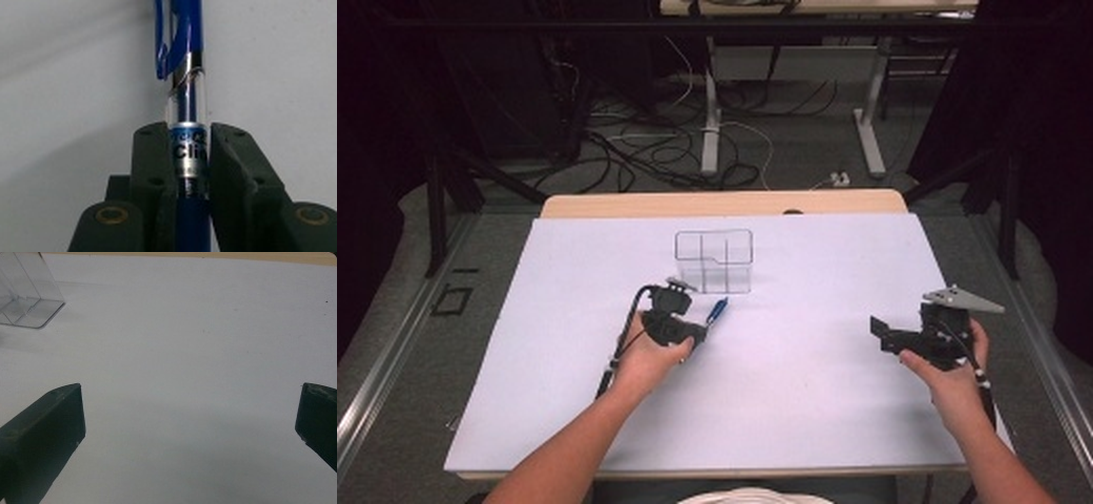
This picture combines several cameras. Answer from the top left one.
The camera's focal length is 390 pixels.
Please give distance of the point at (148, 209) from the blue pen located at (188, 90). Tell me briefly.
Looks like 3.6 centimeters.
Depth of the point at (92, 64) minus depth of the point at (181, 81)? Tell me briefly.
Estimated 2.9 centimeters.
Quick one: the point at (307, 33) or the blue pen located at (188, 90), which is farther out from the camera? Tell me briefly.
It's the point at (307, 33).
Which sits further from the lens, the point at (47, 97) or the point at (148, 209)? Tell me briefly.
the point at (47, 97)
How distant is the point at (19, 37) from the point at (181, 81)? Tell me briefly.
About 6.0 centimeters apart.
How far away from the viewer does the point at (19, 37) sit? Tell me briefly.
It's about 12.8 centimeters away.
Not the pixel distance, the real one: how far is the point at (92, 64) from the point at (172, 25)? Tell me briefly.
They're about 3.6 centimeters apart.
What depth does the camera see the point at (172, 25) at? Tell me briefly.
The depth is 10.6 centimeters.
